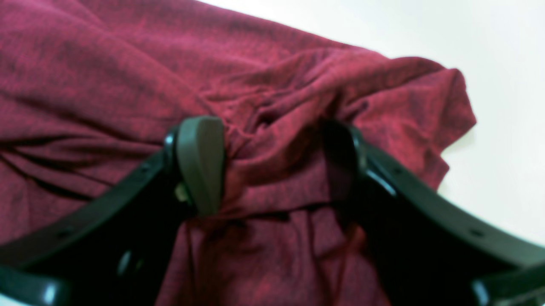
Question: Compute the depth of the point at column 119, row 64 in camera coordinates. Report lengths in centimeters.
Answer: 12.1

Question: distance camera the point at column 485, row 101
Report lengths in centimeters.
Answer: 14.0

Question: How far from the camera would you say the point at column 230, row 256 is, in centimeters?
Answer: 11.1

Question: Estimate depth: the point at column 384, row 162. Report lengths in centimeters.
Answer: 7.7

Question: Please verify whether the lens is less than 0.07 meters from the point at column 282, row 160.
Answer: nope

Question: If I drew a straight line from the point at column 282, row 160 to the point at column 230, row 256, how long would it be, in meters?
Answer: 0.052

